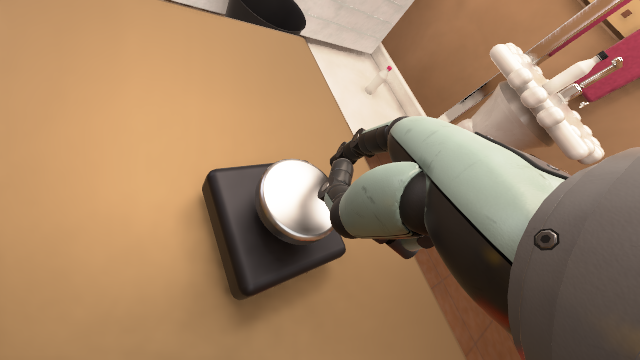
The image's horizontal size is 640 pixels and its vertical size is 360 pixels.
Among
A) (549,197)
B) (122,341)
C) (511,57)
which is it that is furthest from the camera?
(511,57)

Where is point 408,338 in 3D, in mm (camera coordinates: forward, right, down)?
(260, 89, 160)

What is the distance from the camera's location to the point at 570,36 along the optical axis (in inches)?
48.22

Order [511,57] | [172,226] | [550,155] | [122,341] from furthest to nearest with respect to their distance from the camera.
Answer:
[550,155] → [511,57] → [172,226] → [122,341]

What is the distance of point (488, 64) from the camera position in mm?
1929

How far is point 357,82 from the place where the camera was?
1786 millimetres

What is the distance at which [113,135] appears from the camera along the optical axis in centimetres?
20.5

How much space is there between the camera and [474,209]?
6.2 centimetres

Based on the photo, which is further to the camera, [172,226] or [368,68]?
[368,68]

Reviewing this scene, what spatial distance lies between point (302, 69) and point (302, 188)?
257mm

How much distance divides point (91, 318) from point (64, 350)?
0.017m

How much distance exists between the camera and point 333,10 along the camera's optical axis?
5.021ft

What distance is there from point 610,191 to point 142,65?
31.8 cm

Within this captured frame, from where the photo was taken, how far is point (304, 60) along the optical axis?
0.397m

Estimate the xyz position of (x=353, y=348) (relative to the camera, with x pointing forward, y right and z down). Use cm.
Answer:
(22.6, 2.9, 14.7)

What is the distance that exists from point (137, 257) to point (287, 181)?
0.114 meters

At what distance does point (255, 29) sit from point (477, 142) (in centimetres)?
37.8

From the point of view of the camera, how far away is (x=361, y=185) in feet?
0.337

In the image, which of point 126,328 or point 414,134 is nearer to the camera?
point 414,134

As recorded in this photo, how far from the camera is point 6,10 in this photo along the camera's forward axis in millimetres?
206

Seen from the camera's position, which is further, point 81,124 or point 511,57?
point 511,57

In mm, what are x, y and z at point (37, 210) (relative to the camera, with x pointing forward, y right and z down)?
(161, -176, 19)

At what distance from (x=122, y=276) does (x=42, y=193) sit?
0.242 ft
